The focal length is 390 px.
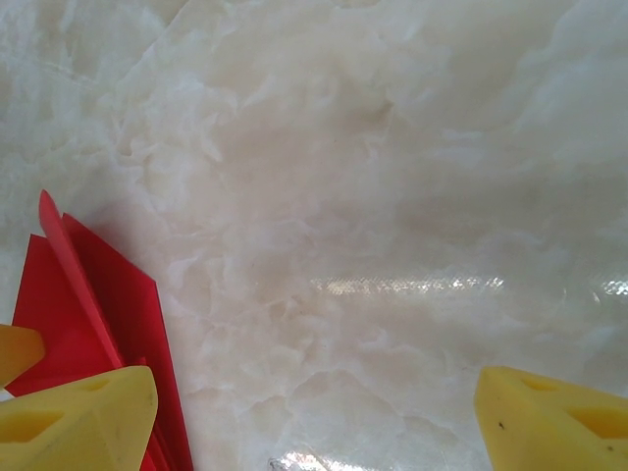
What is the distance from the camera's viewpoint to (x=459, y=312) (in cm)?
13.3

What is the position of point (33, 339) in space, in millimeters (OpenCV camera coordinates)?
(-138, 49, 188)

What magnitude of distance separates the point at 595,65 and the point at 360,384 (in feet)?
0.437

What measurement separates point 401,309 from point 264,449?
0.288 feet

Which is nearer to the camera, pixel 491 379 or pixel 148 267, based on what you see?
pixel 491 379

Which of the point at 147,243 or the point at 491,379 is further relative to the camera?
the point at 147,243

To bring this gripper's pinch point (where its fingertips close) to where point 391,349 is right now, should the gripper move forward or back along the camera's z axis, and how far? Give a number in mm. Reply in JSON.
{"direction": "forward", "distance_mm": 50}

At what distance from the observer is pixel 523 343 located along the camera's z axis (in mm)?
123

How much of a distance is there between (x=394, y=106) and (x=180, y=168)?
11.4cm

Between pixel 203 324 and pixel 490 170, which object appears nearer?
pixel 490 170

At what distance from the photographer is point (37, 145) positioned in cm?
26.7

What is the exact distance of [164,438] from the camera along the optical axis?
193 millimetres

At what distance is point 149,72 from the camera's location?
0.215 metres

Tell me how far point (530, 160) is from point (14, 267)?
326 millimetres

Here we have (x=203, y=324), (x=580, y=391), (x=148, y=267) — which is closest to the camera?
(x=580, y=391)

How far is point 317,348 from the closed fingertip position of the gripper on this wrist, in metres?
0.064

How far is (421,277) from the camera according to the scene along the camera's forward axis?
140mm

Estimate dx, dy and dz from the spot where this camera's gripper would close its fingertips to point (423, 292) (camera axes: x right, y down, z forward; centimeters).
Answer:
(3.9, -1.6, 4.6)

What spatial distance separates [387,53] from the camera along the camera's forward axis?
150mm

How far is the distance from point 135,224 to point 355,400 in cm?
15.1

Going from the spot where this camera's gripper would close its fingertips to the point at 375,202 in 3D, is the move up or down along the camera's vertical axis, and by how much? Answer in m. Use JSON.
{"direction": "up", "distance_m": 0.050}

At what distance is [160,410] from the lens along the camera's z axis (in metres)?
0.195

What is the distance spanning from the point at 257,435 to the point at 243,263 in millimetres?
76

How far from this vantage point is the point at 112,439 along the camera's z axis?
0.076 meters

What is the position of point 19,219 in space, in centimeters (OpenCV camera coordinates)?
(-21.2, -1.5, 27.4)

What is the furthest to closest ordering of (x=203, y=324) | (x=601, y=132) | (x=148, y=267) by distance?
1. (x=148, y=267)
2. (x=203, y=324)
3. (x=601, y=132)

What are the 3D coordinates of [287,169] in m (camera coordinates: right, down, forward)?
(-0.012, -0.031, 0.168)
